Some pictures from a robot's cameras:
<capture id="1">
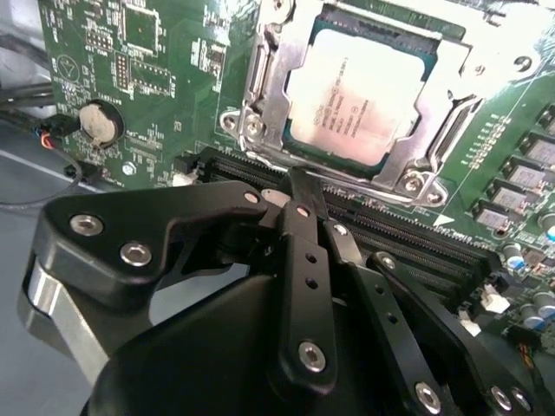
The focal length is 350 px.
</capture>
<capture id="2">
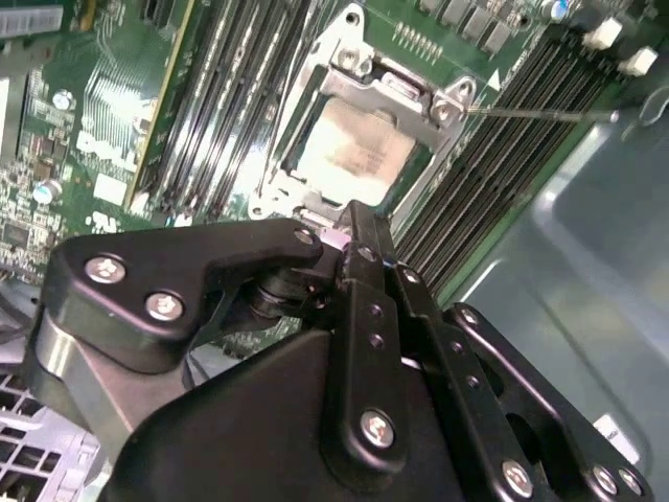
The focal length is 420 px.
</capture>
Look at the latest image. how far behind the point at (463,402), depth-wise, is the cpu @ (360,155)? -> 107mm
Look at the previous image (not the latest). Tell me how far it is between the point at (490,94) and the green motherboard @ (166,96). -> 132mm
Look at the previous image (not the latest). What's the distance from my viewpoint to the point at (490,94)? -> 119mm
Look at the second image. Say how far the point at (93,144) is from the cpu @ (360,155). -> 121mm
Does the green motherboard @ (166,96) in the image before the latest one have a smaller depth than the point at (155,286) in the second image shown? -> Nope
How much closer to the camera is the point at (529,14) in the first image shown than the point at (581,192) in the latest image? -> 87mm
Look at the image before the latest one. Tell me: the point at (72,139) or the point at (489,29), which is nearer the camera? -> The point at (489,29)
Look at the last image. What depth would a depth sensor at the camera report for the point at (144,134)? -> 185mm
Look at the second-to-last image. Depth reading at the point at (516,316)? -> 169mm
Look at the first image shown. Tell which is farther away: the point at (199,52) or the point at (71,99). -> The point at (71,99)
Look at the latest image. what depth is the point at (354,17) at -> 165mm
